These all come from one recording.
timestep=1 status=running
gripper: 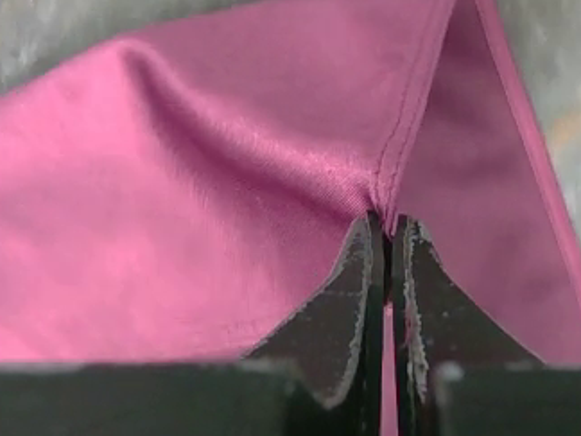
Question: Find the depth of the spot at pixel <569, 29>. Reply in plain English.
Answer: Depth: 271 mm.

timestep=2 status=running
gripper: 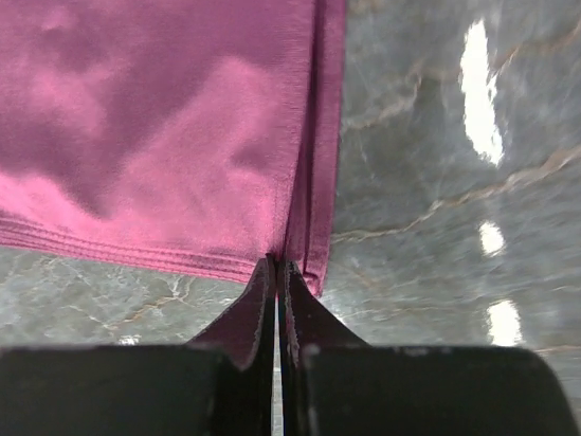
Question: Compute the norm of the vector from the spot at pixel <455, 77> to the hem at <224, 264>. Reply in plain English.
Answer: approx 106 mm

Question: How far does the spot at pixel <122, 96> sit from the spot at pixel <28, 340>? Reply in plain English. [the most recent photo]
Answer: Approximately 172 mm.

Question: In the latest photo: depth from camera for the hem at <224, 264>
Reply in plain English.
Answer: It's 166 mm away.

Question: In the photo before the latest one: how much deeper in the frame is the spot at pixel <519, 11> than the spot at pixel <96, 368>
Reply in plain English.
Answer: 240 mm more distance.

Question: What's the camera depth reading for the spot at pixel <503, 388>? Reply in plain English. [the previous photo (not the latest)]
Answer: Looks like 33 mm.

